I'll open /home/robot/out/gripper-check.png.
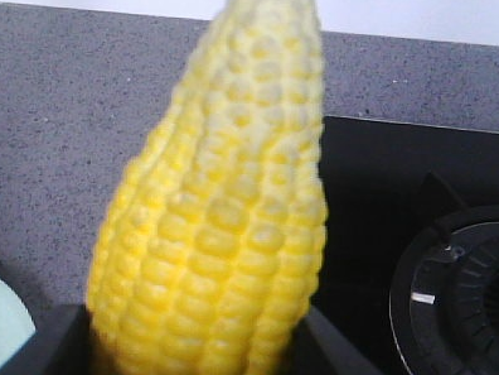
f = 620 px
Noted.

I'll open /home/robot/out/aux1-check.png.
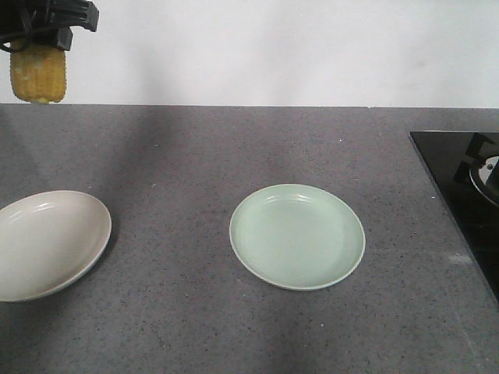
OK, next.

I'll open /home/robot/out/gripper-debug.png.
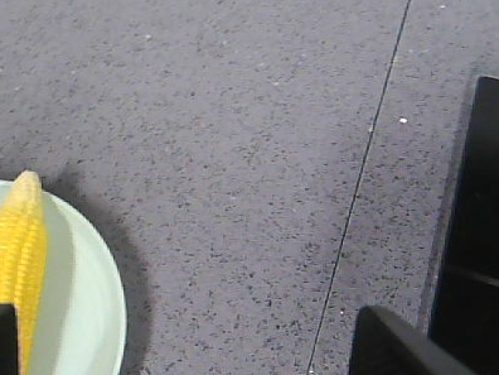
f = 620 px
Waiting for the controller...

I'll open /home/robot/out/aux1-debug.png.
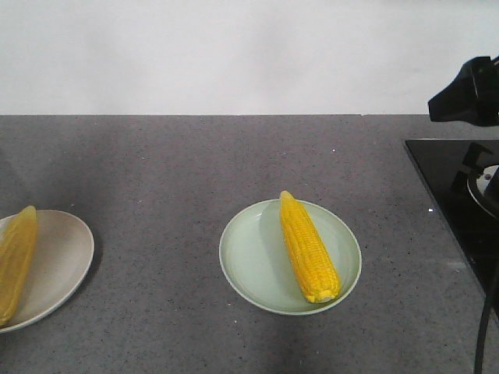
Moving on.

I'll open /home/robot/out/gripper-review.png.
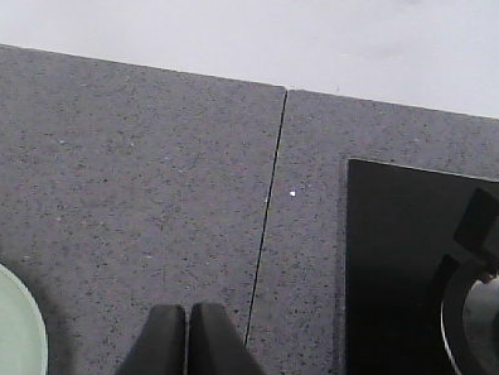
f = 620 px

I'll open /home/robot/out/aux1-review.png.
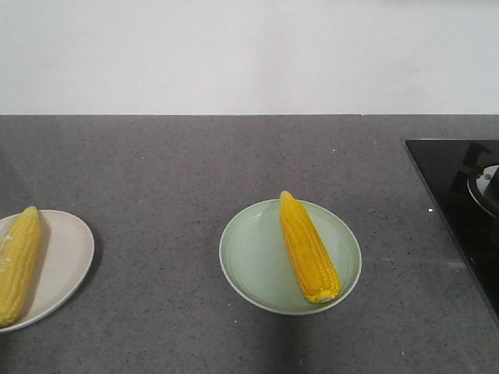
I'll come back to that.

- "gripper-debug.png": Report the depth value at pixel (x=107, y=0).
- I'd say 0.497 m.
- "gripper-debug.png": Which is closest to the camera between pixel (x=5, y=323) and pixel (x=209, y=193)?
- Pixel (x=5, y=323) is closer.
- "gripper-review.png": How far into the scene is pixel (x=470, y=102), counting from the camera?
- Pixel (x=470, y=102) sits about 0.615 m away.
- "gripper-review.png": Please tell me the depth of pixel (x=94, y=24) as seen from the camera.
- Around 0.606 m.
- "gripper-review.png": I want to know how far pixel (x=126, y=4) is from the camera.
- I'd say 0.588 m.
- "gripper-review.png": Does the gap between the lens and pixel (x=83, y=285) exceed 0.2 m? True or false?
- true
